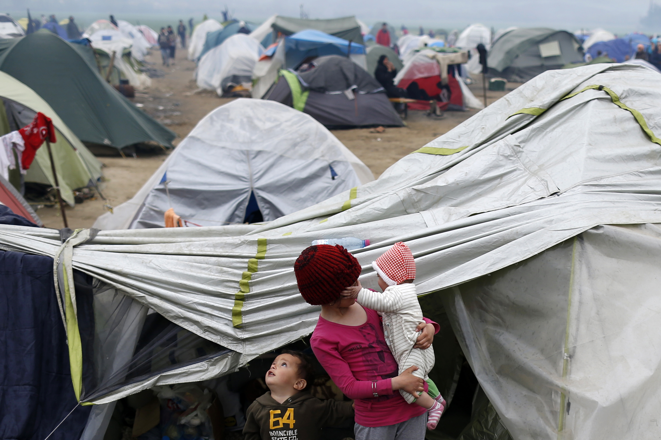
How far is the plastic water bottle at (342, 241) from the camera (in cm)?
263.3
